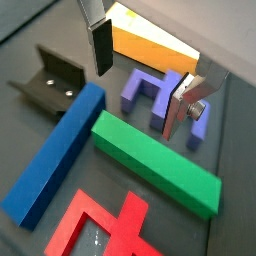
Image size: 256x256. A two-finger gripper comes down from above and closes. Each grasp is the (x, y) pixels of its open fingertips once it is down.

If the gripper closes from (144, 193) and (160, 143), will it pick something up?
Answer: Yes

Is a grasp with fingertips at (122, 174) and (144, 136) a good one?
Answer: Yes

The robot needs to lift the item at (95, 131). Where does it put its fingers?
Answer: [[138, 194], [160, 139]]

